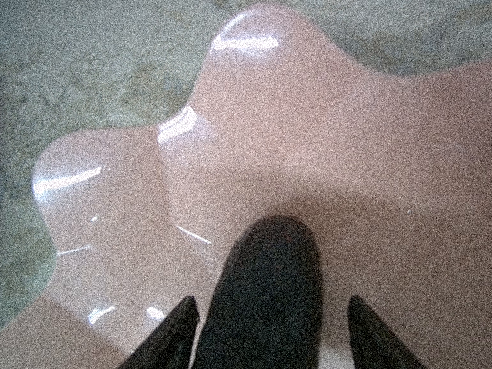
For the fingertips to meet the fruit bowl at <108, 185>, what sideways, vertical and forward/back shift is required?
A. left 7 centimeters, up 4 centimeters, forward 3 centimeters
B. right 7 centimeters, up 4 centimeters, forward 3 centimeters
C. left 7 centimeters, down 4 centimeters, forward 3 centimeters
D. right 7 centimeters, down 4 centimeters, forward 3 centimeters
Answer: A
